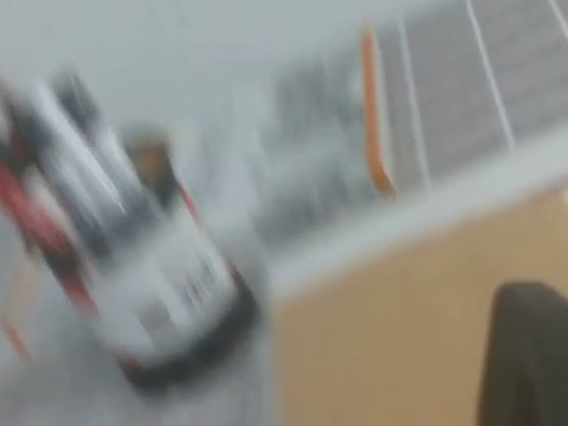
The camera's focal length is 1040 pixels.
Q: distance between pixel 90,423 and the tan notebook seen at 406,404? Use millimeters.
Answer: 222 millimeters
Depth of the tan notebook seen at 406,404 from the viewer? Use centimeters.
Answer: 40.7 centimeters
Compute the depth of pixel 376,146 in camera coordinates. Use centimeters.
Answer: 60.1 centimeters
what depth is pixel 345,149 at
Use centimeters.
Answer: 62.0 centimeters
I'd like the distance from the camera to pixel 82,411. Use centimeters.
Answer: 57.9 centimeters
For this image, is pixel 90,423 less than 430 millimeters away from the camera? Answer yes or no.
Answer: No
